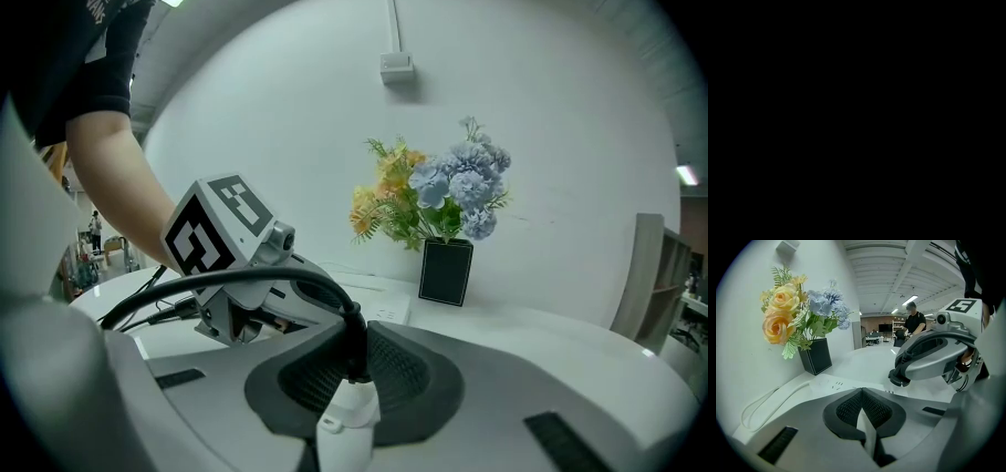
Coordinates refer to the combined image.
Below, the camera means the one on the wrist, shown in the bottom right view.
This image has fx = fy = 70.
<question>Estimate how far from the lens the surface at x=834, y=363 is. Measure in inches. Digits only.</question>
<answer>12.1</answer>
<question>What's the distance from my viewpoint to the white table located at x=870, y=359? Measure in inches. Digits only.</question>
<answer>13.4</answer>
<question>How far would I have to move to get from the black square vase located at x=816, y=356 to the white table located at x=870, y=359 in a straight line? Measure in inches. Digits only.</question>
<answer>9.4</answer>
<question>Tell me how far into the scene the black square vase located at x=816, y=356 sits, measured from the camera. Measure in inches. Digits only.</question>
<answer>8.7</answer>
<question>does the surface at x=827, y=328 sit further than 10 inches away from the lens</question>
<answer>no</answer>
<question>What is the direct line distance between the surface at x=834, y=363 and the surface at x=852, y=371? Measure in inches. Digits only.</question>
<answer>4.5</answer>
<question>How far is the surface at x=904, y=367 from me, looking through this camera? Measure in inches. Digits only.</question>
<answer>3.0</answer>
